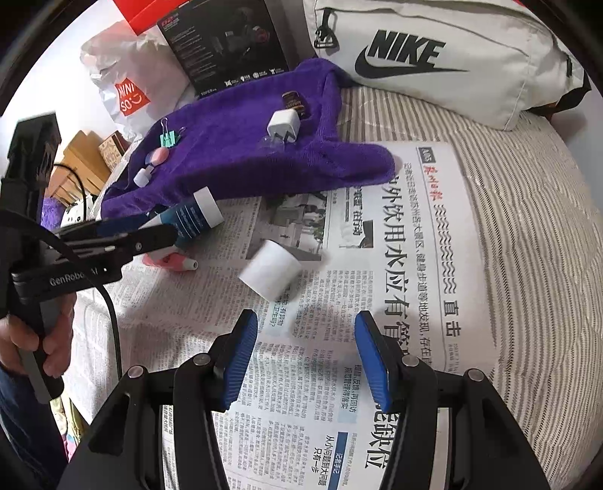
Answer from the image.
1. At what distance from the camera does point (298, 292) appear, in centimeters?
15.5 cm from the camera.
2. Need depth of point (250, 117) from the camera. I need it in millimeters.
Estimated at 274 mm.
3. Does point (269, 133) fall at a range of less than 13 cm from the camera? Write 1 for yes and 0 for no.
0
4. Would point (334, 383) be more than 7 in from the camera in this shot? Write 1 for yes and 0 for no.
0
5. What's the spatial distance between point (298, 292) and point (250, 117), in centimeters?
roughly 25.8 cm
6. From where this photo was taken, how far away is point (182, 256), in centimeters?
About 18.5 cm from the camera.
